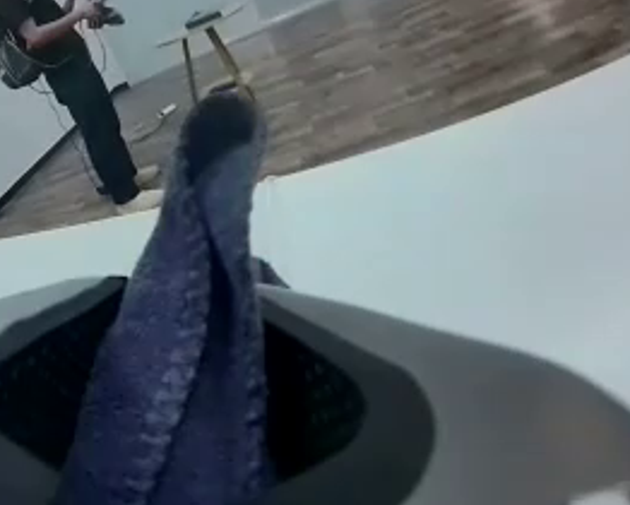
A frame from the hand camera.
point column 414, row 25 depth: 2.26 metres
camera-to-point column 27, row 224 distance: 1.96 metres
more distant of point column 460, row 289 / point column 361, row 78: point column 361, row 78
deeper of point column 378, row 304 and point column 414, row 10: point column 414, row 10
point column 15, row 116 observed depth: 2.40 metres
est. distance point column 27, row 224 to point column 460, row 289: 2.60 metres
